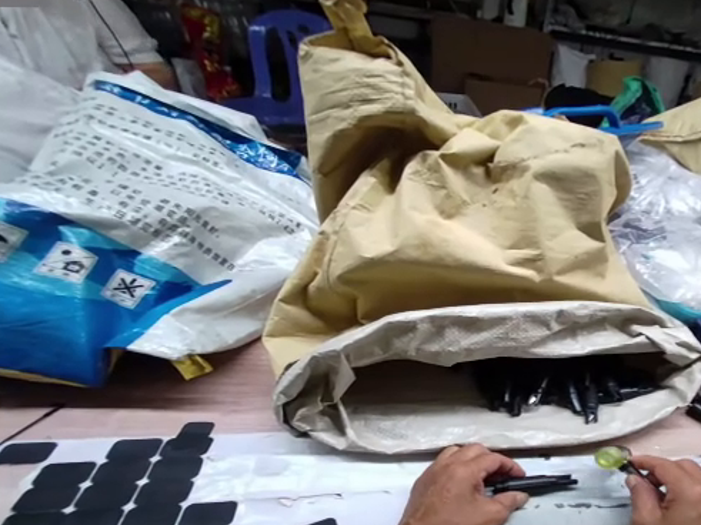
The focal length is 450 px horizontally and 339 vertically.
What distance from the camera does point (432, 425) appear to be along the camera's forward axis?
0.414m

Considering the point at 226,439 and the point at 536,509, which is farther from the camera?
the point at 226,439

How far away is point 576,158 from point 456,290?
19.9cm

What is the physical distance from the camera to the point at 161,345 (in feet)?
1.595

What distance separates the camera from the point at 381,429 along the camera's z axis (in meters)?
0.423

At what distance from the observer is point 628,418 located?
1.229 ft

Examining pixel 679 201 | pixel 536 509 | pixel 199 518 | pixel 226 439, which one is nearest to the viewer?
pixel 536 509

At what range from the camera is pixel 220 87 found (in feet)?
10.749

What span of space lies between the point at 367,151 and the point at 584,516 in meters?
0.489

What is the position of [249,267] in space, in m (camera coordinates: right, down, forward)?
(-0.121, 0.015, 0.681)

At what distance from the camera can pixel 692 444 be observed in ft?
1.172

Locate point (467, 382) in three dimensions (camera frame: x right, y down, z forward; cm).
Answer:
(12.3, 17.6, 48.9)

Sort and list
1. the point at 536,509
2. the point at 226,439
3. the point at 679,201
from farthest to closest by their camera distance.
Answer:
the point at 679,201
the point at 226,439
the point at 536,509

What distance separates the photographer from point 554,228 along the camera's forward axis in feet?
1.371

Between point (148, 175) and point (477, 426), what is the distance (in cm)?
54.4

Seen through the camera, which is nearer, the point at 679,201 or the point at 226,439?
the point at 226,439

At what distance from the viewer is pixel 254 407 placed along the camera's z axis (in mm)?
508

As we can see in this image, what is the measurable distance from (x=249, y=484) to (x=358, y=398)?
0.137 meters

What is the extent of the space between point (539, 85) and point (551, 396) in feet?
11.088

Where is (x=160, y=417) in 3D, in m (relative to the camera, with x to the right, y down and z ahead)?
(-0.186, 0.208, 0.509)

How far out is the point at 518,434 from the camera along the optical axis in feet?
1.255

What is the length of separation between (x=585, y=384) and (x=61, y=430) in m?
0.521
